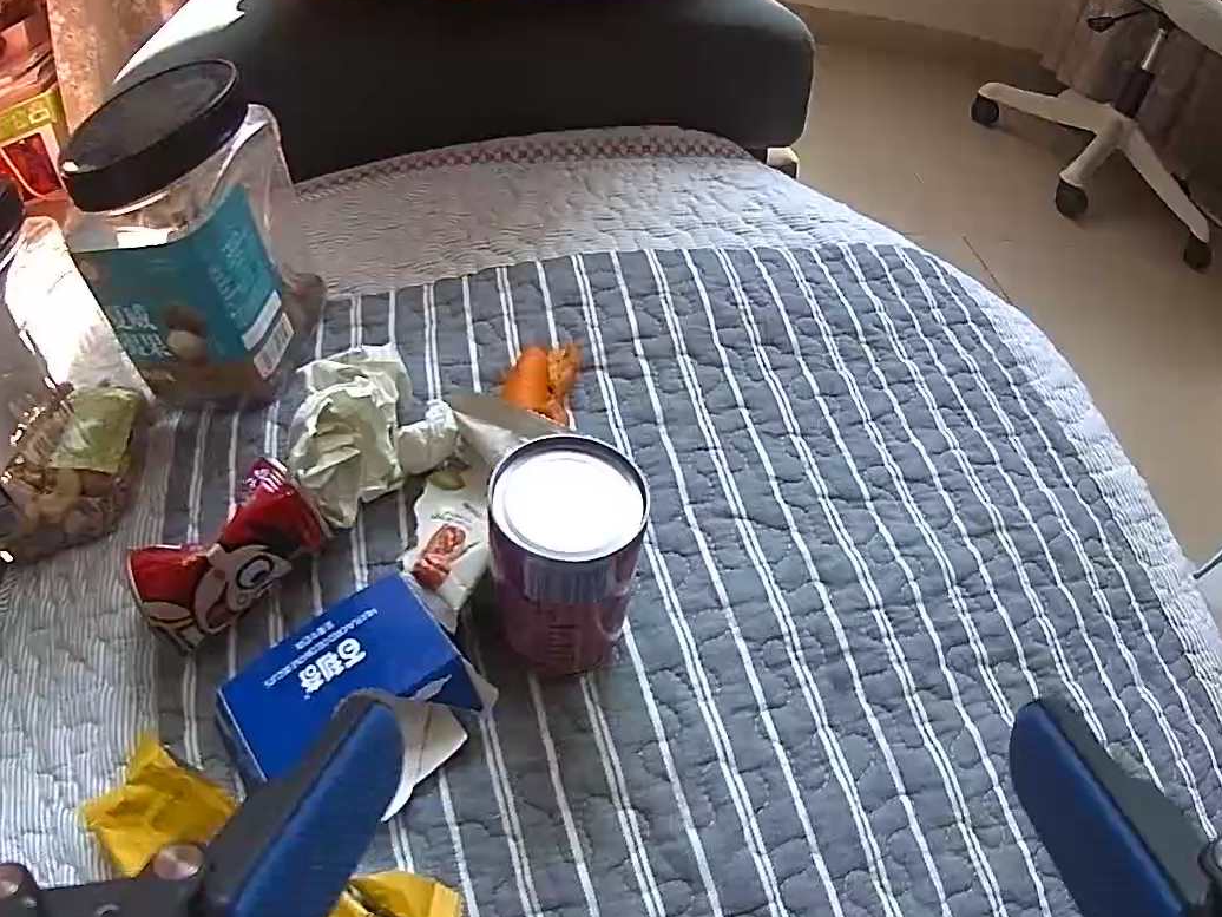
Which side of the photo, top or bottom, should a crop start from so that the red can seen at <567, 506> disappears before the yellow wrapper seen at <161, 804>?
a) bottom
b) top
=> b
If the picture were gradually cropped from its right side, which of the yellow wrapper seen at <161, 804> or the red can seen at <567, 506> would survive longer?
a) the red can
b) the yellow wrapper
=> b
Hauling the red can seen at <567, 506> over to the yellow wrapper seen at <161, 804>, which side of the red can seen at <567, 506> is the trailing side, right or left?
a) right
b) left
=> a
